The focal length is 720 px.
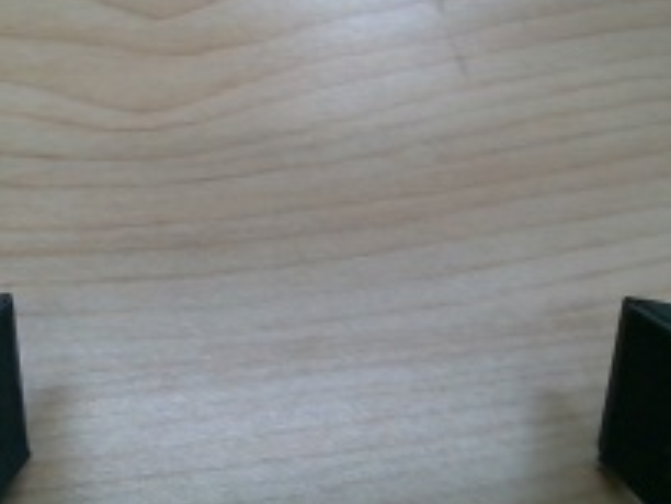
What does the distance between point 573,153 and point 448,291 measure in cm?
3.9

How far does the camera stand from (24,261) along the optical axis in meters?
0.111

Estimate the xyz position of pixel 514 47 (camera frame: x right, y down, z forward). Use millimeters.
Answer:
(35, -40, 148)

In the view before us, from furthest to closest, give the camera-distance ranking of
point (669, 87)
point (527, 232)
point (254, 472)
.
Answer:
point (669, 87), point (527, 232), point (254, 472)

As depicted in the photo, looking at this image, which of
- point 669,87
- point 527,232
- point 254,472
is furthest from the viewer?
point 669,87

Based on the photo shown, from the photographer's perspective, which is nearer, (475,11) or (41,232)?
(41,232)

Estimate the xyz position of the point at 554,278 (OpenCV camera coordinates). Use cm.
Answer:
(3.5, 0.4, 12.1)

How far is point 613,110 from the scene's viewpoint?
142mm

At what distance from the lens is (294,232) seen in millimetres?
120

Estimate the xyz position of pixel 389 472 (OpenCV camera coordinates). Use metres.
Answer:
(0.007, 0.031, 0.101)

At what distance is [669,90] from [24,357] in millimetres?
127

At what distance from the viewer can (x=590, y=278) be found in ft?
0.400

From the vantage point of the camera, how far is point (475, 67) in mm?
144

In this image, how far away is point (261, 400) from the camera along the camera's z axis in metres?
0.104

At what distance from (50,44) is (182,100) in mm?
30

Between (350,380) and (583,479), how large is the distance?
0.036 metres

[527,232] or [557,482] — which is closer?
[557,482]

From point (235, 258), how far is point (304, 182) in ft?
0.064

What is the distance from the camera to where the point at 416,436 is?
0.104 m

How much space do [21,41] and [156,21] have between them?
0.087 feet

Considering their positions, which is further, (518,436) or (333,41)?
(333,41)

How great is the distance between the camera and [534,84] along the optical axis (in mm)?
143

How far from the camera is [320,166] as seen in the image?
12.7 centimetres
